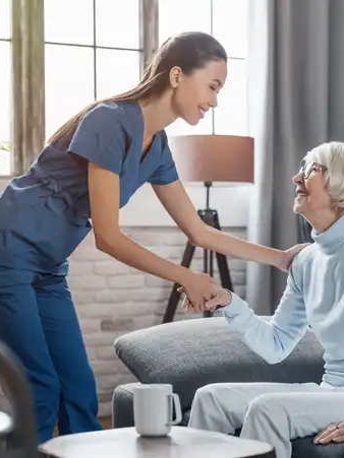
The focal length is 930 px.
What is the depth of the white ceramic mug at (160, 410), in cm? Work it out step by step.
Edge pixels: (157, 383), (157, 436)
Actual size ~ 9.6 cm
Apparent size = 436 - 383 = 53 px
Distance = focal length * actual size / apparent size = 930 * 9.6 / 53 = 168.5 cm
